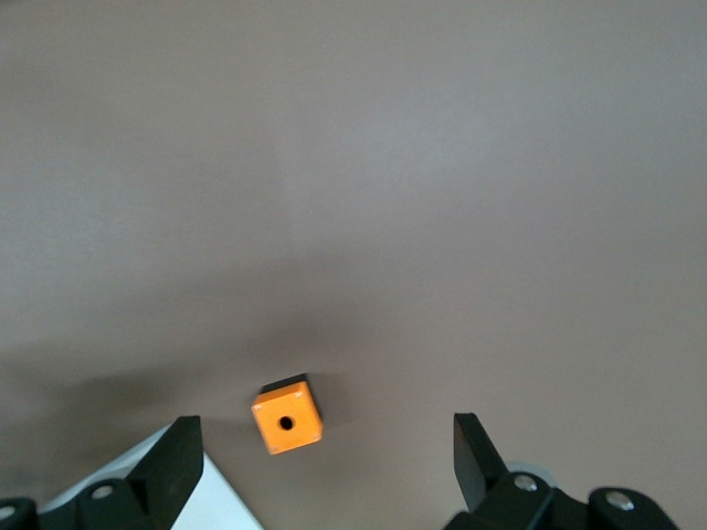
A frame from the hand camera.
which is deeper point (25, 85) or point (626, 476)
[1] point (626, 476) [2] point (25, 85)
[1] point (626, 476)
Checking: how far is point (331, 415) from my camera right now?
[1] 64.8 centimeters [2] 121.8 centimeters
[1] 64.8 centimeters
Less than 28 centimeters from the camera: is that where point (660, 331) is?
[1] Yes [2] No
[2] No
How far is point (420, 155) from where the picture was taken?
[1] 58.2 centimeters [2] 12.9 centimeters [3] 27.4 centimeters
[1] 58.2 centimeters
